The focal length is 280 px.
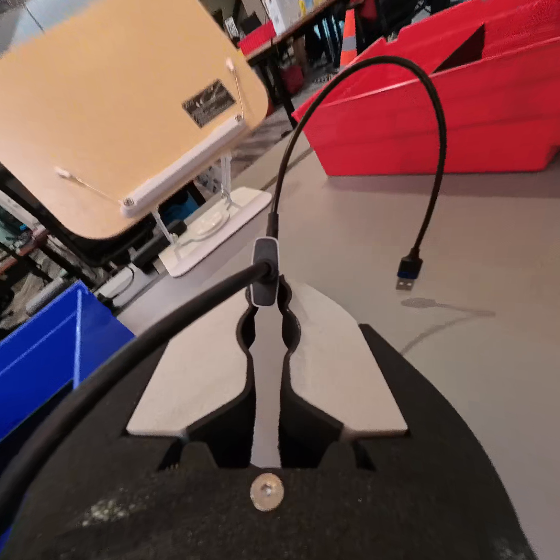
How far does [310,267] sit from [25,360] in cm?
36.0

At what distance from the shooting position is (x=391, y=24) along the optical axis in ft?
7.81

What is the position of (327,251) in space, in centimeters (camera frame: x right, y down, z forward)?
(5.3, -2.9, 32.2)

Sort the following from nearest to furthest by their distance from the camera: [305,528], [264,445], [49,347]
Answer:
1. [305,528]
2. [264,445]
3. [49,347]

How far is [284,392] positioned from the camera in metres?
0.07

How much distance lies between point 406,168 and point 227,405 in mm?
367

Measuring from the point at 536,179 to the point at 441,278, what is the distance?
0.13 metres

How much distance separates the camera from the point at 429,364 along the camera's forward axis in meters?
0.19

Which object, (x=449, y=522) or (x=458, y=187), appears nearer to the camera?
(x=449, y=522)

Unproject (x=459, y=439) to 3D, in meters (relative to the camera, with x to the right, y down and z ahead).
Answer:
(0.039, 0.036, 0.060)

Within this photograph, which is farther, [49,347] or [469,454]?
[49,347]

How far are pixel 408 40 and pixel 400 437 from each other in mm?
557

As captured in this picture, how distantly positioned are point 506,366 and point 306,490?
178mm

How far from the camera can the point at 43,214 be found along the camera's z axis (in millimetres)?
1410

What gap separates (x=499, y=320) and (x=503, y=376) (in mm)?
41

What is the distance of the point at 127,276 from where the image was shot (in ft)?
1.84

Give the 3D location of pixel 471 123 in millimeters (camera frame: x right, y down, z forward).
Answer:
(171, -138, 267)

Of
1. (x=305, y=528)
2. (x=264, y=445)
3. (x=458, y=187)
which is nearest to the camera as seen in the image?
(x=305, y=528)

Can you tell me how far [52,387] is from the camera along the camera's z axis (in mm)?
342

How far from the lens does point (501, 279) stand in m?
0.21

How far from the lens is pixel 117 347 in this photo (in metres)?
0.28

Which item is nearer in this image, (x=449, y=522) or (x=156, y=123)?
(x=449, y=522)

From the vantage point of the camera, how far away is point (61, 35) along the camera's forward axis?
0.36 metres
